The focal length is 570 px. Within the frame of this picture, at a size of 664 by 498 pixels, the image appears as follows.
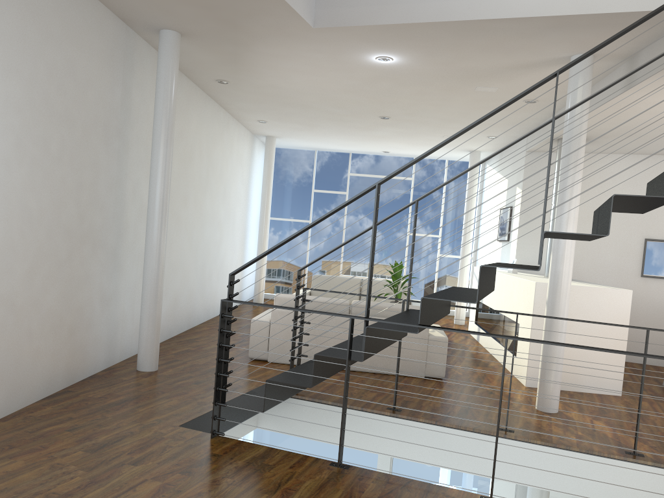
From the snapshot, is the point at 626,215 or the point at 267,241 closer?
the point at 626,215

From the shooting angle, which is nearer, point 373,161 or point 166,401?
point 166,401

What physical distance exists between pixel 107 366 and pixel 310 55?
2.72 metres

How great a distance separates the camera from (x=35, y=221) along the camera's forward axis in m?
3.10

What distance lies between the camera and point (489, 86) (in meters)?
4.72

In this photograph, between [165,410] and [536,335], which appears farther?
[536,335]

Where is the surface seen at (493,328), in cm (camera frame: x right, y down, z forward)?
(169, 67, 599)

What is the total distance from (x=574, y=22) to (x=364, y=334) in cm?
220

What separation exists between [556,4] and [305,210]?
20.3ft

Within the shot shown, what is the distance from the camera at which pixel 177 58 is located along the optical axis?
13.3 feet

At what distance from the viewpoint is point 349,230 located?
9.10 meters

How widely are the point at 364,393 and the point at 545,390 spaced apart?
1.22 m

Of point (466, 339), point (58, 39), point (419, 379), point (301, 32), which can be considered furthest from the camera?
point (466, 339)

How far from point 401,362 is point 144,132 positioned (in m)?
2.69

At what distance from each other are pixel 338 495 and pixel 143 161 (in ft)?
10.1

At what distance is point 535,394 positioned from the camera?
4.37 metres

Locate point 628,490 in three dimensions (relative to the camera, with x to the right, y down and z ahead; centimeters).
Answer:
(161, 124, 313)

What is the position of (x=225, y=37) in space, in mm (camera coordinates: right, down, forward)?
(-749, -1597, 4059)

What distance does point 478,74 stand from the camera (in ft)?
14.5

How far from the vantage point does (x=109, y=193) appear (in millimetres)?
3924

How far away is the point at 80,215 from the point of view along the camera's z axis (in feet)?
11.7

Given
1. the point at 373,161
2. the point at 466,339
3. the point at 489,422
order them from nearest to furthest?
the point at 489,422 → the point at 466,339 → the point at 373,161

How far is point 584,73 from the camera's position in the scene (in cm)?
379
